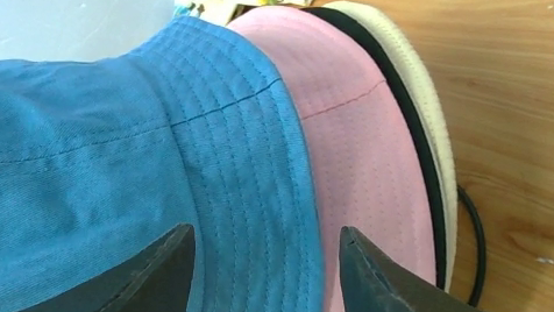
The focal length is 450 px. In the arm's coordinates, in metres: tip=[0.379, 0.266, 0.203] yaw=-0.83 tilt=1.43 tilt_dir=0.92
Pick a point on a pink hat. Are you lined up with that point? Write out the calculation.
Pink hat: pixel (370, 189)
Where the gripper would land, going straight down: (541, 307)
Offset right in the picture: about 0.000 m
Offset up in the picture: about 0.034 m
Picture right, in the arm's axes = (cos(yaw), sin(yaw)) = (cos(-0.83), sin(-0.83)) = (0.675, -0.738)
Picture up, in the arm's axes = (-sin(yaw), cos(yaw)) = (0.738, 0.675)
Move = offset right * picture right + offset up * picture up = 0.000 * (0.675, -0.738) + 0.034 * (0.738, 0.675) = (0.025, 0.023) m
Goal = tip + move = (0.379, 0.266) + (0.025, 0.023) = (0.404, 0.289) m
Length of the move = sqrt(0.025^2 + 0.023^2) = 0.034 m
Lined up (within 0.02 m)? 0.034 >= 0.02, so no
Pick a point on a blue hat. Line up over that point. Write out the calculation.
Blue hat: pixel (59, 165)
Where the gripper would land, going straight down: (541, 307)
Offset right in the picture: about -0.044 m
Offset up in the picture: about 0.026 m
Picture right, in the arm's axes = (cos(yaw), sin(yaw)) = (cos(-0.83), sin(-0.83)) = (0.675, -0.738)
Picture up, in the arm's axes = (-sin(yaw), cos(yaw)) = (0.738, 0.675)
Move = offset right * picture right + offset up * picture up = -0.044 * (0.675, -0.738) + 0.026 * (0.738, 0.675) = (-0.011, 0.050) m
Goal = tip + move = (0.379, 0.266) + (-0.011, 0.050) = (0.368, 0.316) m
Length of the move = sqrt((-0.011)^2 + 0.050^2) = 0.051 m
Already lined up (within 0.02 m)? 0.051 >= 0.02, so no
